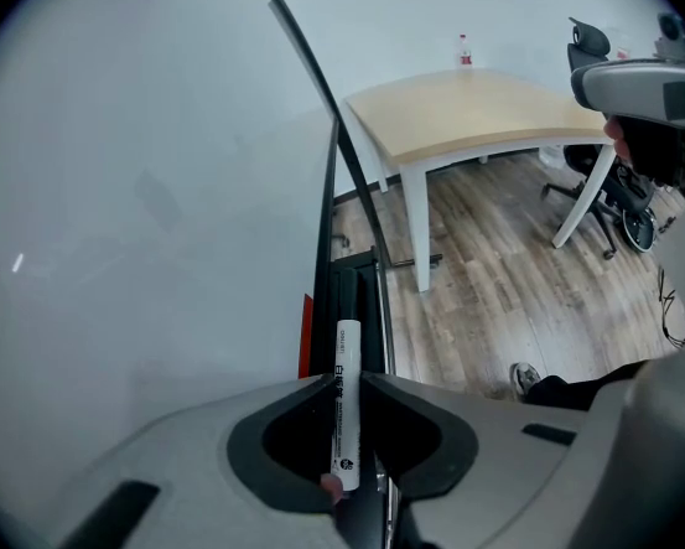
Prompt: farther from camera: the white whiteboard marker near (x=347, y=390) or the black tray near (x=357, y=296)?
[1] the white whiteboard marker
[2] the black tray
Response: [2]

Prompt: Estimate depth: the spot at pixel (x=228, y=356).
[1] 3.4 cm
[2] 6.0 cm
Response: [2]

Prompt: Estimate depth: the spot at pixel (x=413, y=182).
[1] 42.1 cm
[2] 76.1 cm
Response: [1]

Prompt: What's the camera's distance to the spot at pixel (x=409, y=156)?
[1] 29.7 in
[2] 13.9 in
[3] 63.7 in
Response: [2]

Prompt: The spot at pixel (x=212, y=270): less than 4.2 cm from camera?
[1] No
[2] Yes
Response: [1]

